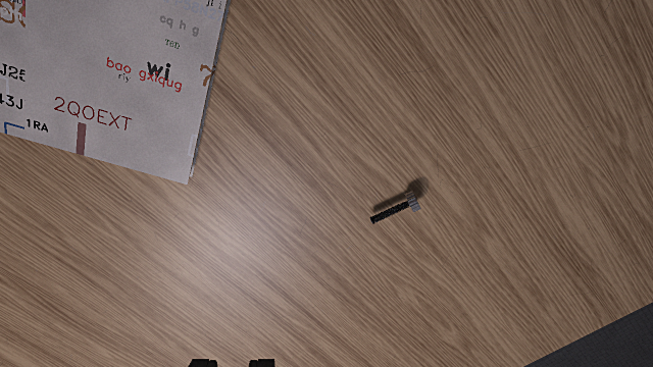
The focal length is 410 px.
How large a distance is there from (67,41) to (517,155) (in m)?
0.29

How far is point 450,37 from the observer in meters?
0.24

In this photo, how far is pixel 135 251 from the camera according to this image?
31.0cm

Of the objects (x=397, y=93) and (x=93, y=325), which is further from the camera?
(x=93, y=325)

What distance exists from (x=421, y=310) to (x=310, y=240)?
0.384 feet

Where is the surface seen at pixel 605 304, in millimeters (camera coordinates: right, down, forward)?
(235, 102, 342)

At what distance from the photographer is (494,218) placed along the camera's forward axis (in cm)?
30.1

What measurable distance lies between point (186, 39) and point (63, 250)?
0.643 ft

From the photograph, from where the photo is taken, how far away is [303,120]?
0.26m

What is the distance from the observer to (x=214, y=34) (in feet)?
0.75

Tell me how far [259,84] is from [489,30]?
0.465 feet

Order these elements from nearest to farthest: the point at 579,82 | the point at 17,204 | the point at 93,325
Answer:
1. the point at 579,82
2. the point at 17,204
3. the point at 93,325

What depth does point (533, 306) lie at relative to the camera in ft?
1.12

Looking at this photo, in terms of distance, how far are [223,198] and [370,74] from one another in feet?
0.44

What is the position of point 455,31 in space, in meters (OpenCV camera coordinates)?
(0.076, -0.090, 0.241)

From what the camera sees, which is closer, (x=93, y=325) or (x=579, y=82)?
(x=579, y=82)

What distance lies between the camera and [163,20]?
0.22 meters

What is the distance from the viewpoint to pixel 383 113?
0.26 meters

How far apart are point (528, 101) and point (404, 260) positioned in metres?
0.14

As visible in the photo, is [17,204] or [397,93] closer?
[397,93]

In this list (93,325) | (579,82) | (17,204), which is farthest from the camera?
(93,325)

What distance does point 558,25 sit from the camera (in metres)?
0.24

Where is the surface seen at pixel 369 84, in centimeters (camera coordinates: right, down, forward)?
(2.6, -6.2, 25.4)
